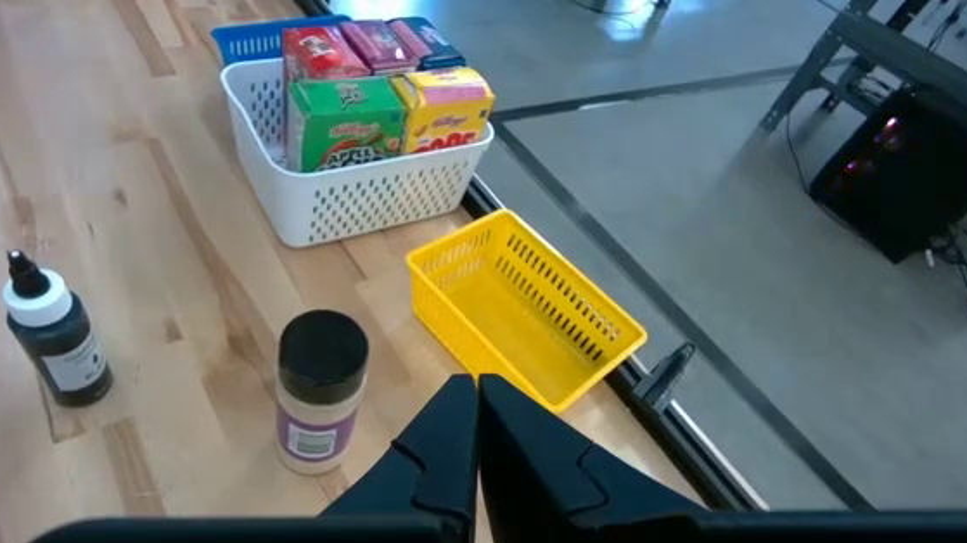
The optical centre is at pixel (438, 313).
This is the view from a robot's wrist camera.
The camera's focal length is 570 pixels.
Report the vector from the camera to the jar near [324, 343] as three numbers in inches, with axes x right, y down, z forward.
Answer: [-2.1, 0.6, 11.0]
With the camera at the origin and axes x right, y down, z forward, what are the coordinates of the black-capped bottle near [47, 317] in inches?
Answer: [-7.6, 0.1, 11.0]
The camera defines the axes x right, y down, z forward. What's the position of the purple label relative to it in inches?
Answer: [-2.7, 2.9, 12.5]
